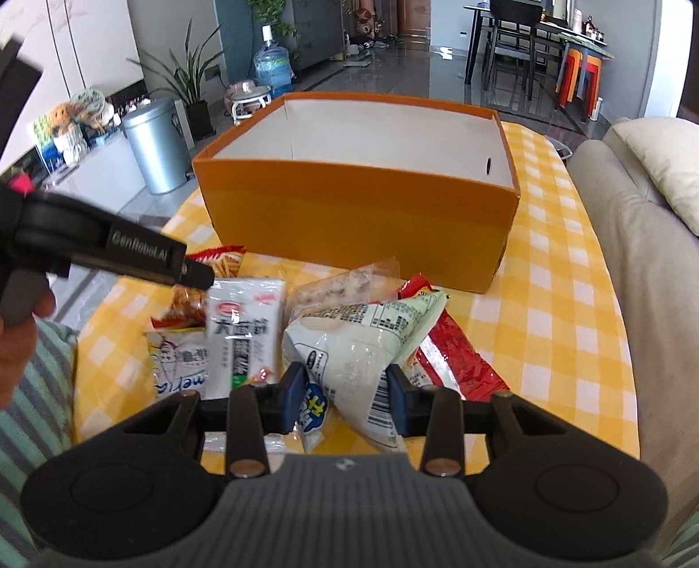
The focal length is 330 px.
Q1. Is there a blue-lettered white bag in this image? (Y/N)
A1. Y

